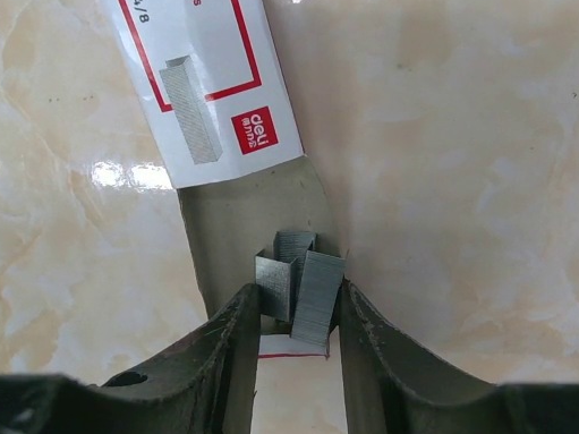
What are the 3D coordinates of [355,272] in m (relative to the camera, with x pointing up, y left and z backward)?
(-0.019, -0.022, -0.147)

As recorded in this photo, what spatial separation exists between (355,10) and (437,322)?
0.340 feet

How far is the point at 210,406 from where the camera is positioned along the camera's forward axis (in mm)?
68

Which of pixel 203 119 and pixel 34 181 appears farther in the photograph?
pixel 34 181

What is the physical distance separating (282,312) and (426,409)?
10.2cm

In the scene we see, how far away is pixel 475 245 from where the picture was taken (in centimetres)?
14.1

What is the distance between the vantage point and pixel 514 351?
15.5 cm

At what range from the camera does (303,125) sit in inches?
5.16

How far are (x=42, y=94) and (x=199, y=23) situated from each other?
5.4 cm

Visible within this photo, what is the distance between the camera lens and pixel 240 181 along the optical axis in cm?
13.7

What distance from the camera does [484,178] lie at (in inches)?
5.24

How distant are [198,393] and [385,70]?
9.8 centimetres

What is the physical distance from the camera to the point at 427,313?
151 mm

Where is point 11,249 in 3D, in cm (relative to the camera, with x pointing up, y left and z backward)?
(-1.1, 9.2, -15.1)

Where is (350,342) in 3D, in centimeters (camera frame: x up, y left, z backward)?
(-3.1, -1.5, -10.8)

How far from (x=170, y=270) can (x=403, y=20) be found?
0.343ft

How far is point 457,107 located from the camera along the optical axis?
126mm

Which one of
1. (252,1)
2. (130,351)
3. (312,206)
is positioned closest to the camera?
(252,1)

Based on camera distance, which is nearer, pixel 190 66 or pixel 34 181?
pixel 190 66

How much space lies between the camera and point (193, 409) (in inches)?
2.34

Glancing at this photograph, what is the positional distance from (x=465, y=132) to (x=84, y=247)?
126 mm

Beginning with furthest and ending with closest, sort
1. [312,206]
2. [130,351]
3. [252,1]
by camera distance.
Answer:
[130,351] → [312,206] → [252,1]
